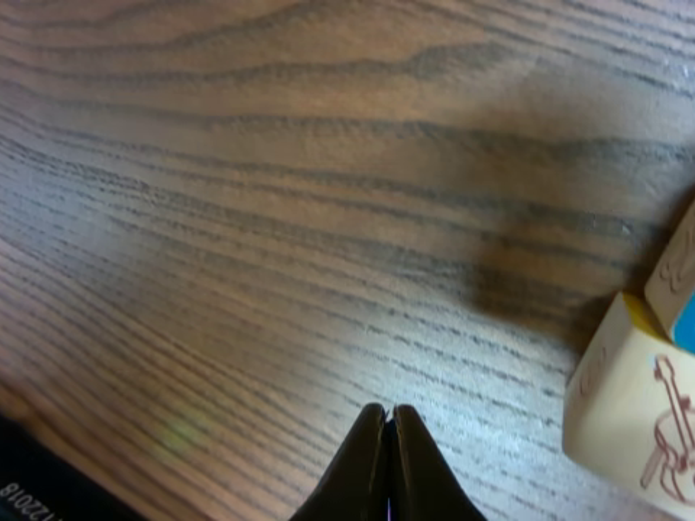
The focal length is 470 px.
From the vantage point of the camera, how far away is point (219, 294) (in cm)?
15.9

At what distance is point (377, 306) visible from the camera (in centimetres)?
13.5

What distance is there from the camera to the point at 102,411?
0.197 metres

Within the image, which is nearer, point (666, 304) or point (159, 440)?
point (666, 304)

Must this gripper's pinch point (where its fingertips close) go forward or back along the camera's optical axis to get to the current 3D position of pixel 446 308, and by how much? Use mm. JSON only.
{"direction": "forward", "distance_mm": 31}

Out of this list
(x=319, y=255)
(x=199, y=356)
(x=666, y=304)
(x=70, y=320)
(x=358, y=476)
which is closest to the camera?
(x=358, y=476)

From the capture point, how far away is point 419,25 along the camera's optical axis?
115 mm

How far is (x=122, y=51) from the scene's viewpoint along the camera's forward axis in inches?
6.13

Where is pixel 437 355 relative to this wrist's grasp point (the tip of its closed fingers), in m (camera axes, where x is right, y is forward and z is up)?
(0.018, 0.035, 0.008)

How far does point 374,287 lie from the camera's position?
0.134 m

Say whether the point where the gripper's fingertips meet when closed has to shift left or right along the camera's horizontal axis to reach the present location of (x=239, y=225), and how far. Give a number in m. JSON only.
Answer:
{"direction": "left", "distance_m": 0.041}

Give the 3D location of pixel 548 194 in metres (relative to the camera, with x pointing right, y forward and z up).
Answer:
(0.048, 0.109, 0.016)

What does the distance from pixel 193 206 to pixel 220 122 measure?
0.029m

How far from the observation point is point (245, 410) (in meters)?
0.164

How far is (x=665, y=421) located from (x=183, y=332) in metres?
0.145

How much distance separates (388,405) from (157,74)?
0.125m

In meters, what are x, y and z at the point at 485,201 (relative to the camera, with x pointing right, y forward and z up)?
(0.035, 0.116, 0.015)

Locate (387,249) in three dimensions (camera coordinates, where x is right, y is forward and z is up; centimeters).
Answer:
(1.1, 13.0, 0.3)

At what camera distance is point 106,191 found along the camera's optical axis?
0.171 meters

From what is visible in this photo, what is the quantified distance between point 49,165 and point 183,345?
0.083 meters

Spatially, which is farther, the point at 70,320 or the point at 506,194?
the point at 70,320

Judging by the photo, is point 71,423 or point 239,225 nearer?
point 239,225

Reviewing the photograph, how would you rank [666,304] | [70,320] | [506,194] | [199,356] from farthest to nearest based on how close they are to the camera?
[70,320] → [199,356] → [506,194] → [666,304]

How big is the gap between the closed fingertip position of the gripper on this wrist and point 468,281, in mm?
47

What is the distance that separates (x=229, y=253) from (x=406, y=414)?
89 millimetres

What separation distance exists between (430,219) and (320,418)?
74 mm

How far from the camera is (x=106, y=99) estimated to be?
163 millimetres
